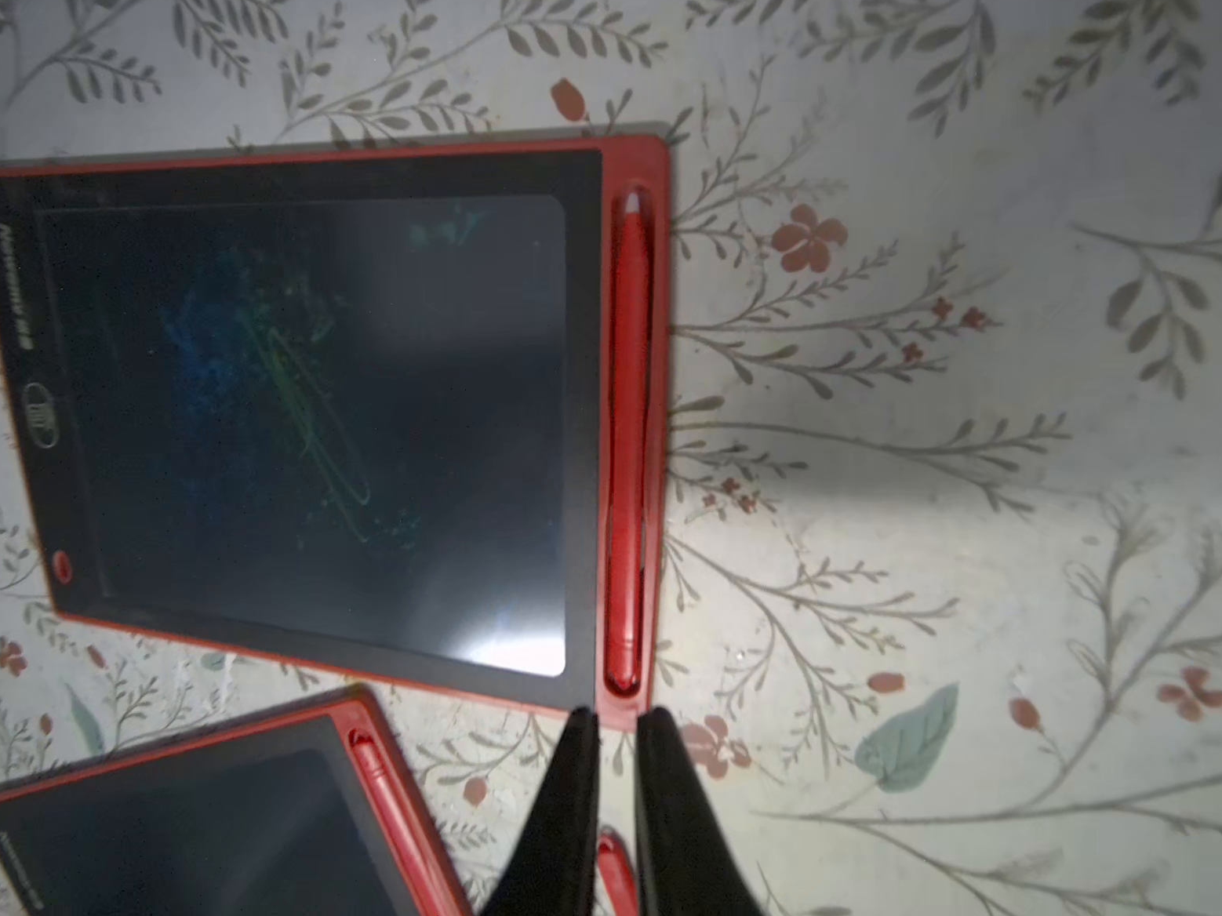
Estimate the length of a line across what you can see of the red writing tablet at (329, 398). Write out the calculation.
True size ≈ 14.1 cm
Endpoints: (319, 154), (342, 670)
Apparent size = √((342 − 319)² + (670 − 154)²) = 517 px
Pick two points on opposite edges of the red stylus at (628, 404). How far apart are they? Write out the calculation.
True size ≈ 12.1 cm
Endpoints: (621, 695), (634, 192)
Apparent size = √((634 − 621)² + (695 − 192)²) = 503 px
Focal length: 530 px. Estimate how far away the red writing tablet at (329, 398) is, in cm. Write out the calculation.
Distance = focal length × true size / apparent size = 530 × 14.1 / 517 = 14.5 cm
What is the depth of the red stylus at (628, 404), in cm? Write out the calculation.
Distance = focal length × true size / apparent size = 530 × 12.1 / 503 = 12.7 cm
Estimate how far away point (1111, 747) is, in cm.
12.3
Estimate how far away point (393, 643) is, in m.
0.161
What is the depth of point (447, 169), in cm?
13.0
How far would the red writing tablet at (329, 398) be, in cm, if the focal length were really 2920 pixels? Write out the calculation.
Distance = focal length × true size / apparent size = 2920 × 14.1 / 517 = 79.6 cm
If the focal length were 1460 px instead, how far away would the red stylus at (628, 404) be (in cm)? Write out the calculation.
Distance = focal length × true size / apparent size = 1460 × 12.1 / 503 = 35.1 cm
